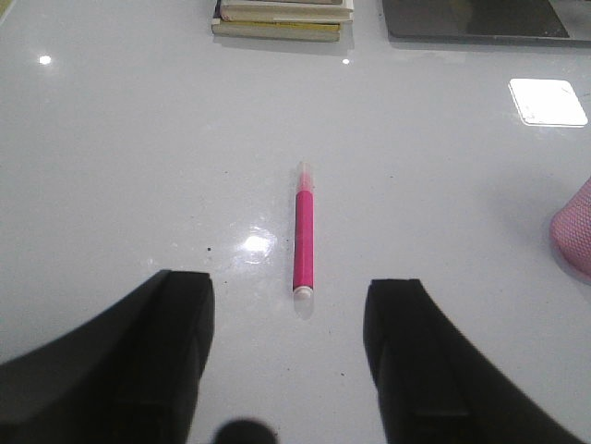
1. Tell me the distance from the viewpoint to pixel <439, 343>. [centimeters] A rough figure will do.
about 9 cm
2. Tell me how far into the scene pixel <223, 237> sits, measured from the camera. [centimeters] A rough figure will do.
about 39 cm
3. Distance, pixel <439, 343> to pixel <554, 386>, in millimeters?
about 295 mm
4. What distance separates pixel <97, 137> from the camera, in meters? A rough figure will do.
about 0.45 m
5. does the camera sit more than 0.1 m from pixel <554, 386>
yep
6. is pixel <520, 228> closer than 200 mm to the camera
nope
